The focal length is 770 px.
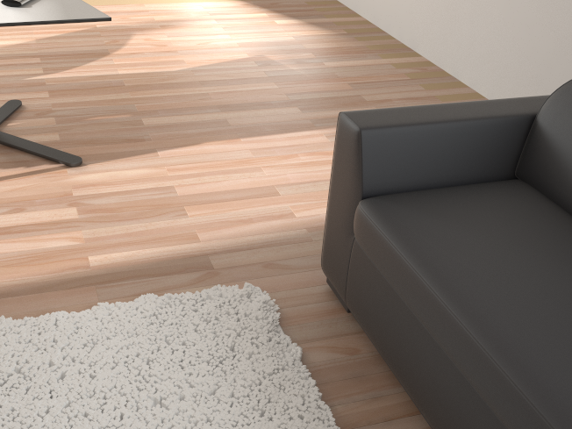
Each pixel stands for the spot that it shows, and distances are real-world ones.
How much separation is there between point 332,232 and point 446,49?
2485 millimetres

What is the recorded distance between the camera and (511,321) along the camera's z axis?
1.89 metres

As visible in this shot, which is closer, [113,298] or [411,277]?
[411,277]

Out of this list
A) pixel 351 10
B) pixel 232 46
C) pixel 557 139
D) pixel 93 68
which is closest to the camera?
pixel 557 139

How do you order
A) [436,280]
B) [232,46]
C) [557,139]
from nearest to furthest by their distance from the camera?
1. [436,280]
2. [557,139]
3. [232,46]

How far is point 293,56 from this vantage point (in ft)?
15.5

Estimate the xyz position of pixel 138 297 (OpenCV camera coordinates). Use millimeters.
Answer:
(-486, 271, 2584)

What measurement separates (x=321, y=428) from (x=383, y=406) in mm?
229

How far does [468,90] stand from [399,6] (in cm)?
96

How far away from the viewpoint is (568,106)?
95.4 inches

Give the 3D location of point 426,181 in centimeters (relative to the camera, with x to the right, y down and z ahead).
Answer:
(43, -11, 243)

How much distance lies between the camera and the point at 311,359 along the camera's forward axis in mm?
2427

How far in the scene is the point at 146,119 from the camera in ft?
12.3

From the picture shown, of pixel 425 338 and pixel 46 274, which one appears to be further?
pixel 46 274

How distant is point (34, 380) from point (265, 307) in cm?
75

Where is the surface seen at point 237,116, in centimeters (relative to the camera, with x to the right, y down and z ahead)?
(-24, -49, 388)

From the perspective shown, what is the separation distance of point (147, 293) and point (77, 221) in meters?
0.54

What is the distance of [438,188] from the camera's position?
2460 mm

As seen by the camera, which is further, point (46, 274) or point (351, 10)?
point (351, 10)

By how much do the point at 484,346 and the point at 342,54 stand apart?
324cm

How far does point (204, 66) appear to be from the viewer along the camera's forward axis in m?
4.45

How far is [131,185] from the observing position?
319 cm

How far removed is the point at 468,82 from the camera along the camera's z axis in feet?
14.8
